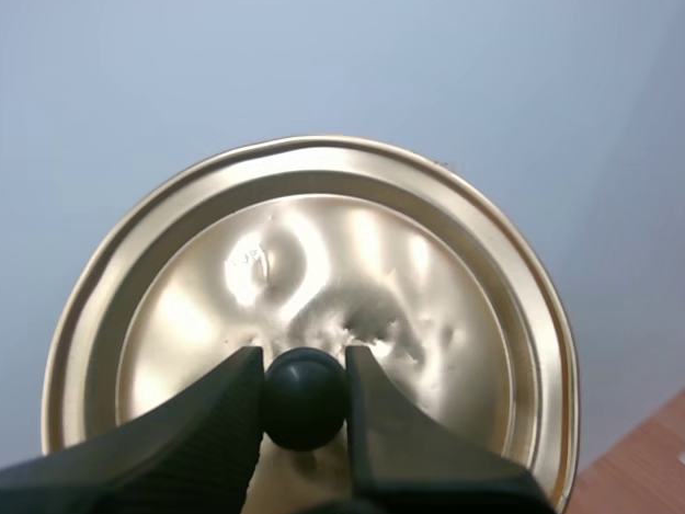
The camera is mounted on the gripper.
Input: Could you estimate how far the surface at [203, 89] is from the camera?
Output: 30.2cm
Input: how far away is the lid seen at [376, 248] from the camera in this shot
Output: 15.0cm
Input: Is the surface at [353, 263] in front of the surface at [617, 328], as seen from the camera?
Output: Yep
